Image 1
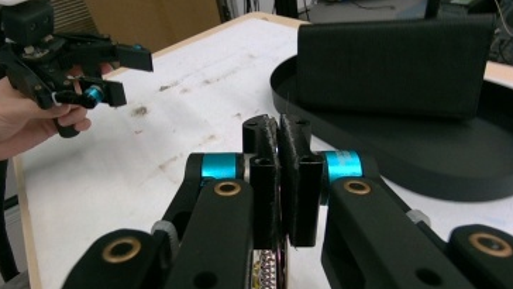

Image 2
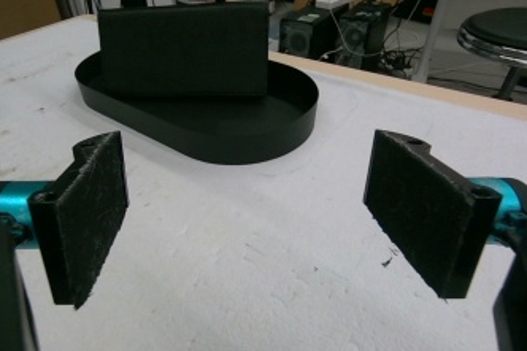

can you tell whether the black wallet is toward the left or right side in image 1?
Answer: right
